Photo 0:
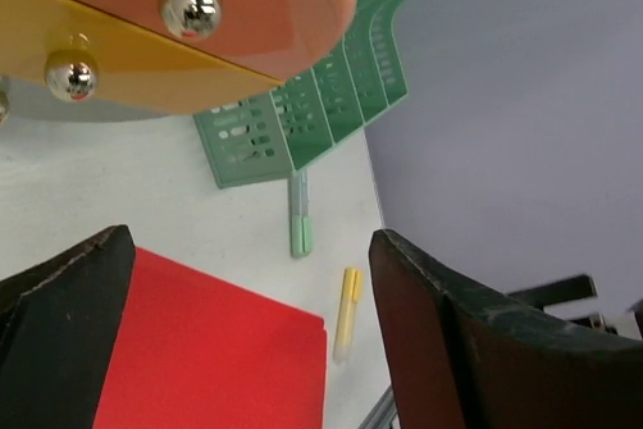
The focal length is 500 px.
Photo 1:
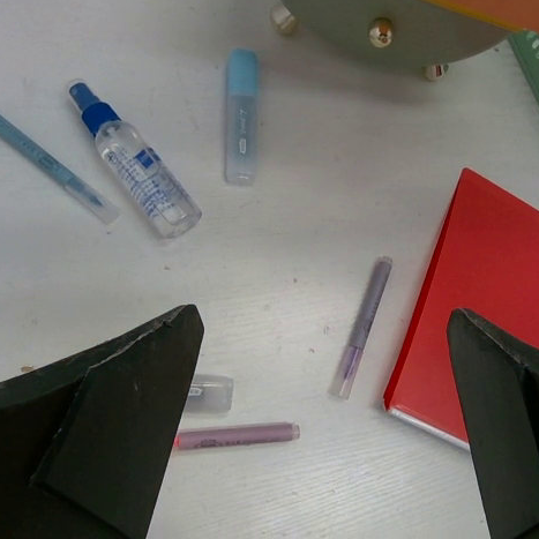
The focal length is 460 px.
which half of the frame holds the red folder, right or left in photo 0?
left

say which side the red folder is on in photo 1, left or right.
right

